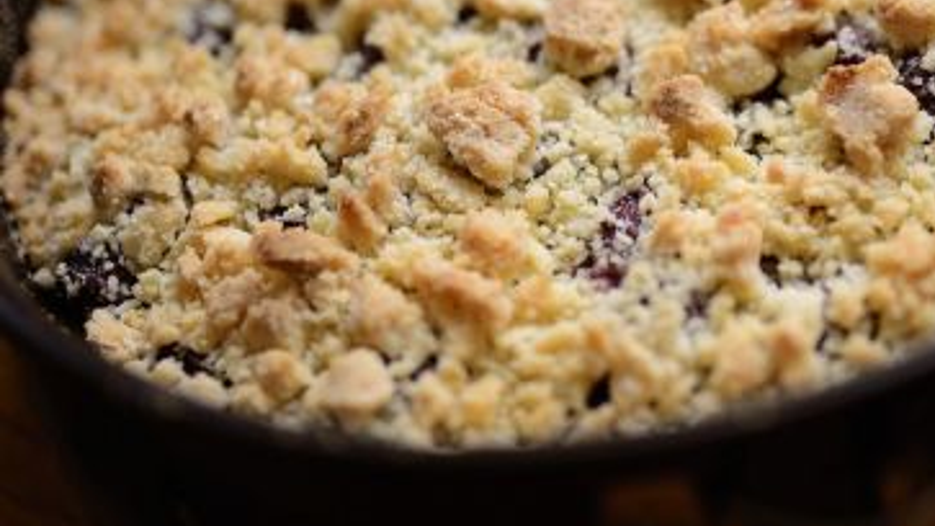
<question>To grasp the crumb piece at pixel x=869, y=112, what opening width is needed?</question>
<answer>20 mm</answer>
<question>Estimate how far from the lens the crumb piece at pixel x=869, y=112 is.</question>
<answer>476 mm</answer>
